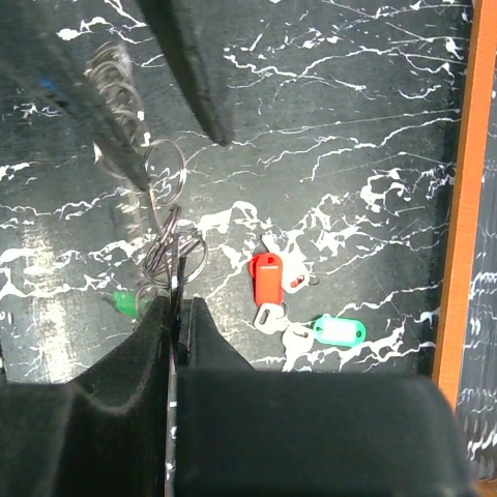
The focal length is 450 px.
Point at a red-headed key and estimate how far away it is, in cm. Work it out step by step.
Pixel: (265, 263)
Edges: (265, 253), (270, 302)
Size in the image = √((270 - 265)² + (302 - 253)²) = 49 px
Real size ≈ 4.1 cm
Distance = focal length · real size / size in the image = 450 · 4.1 / 49 = 37.7 cm
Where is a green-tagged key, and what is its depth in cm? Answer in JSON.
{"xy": [341, 331], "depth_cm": 37.5}
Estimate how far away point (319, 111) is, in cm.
37.3
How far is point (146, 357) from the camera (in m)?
0.091
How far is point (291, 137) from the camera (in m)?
0.370
